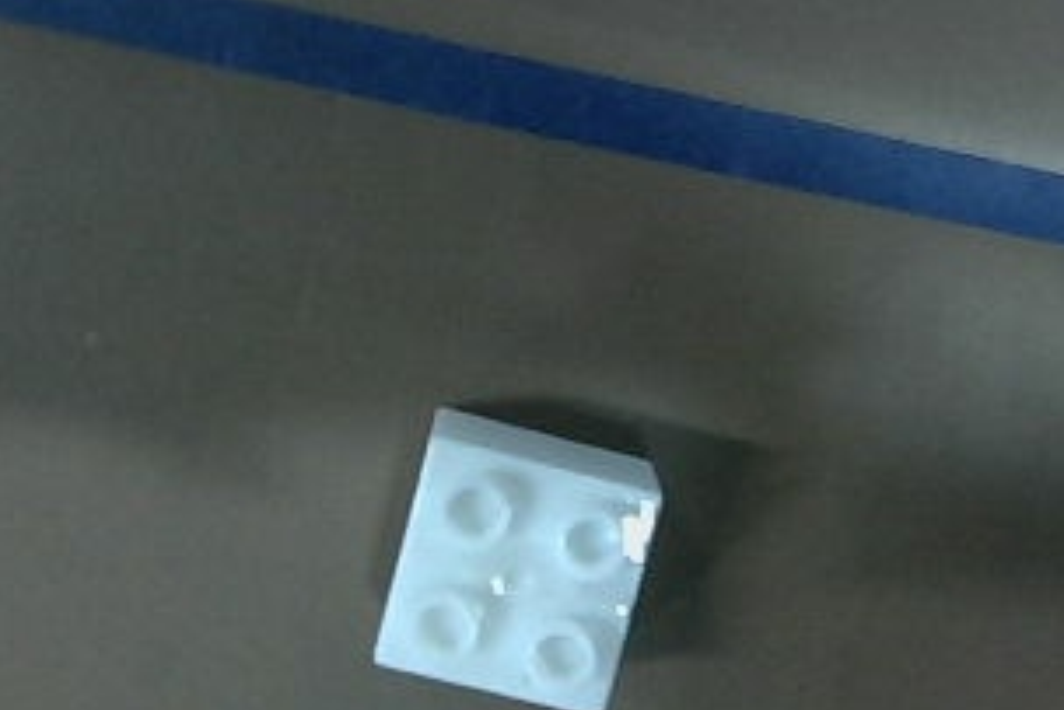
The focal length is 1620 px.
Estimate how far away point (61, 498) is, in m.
0.225
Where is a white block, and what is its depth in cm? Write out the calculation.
Location: (533, 522)
Opposite edges: (489, 689), (553, 438)
Span in the image = sqrt((553 - 489)^2 + (689 - 438)^2) = 259 px
Real span ≈ 3.4 cm
Depth = focal length * real span / span in the image = 1620 * 3.4 / 259 = 21.3 cm
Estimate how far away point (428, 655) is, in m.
0.216
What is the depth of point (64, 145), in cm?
21.9
